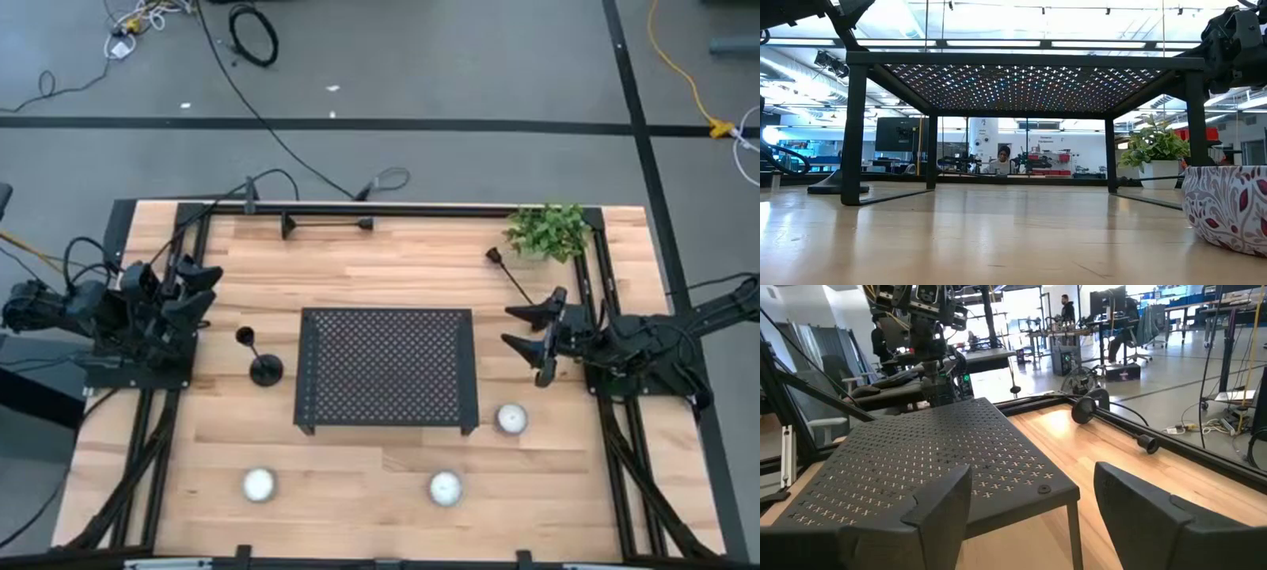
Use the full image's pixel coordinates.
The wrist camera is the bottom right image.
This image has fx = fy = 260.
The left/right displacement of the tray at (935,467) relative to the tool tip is 80 millimetres to the left.
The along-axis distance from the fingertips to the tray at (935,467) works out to 112 millimetres.
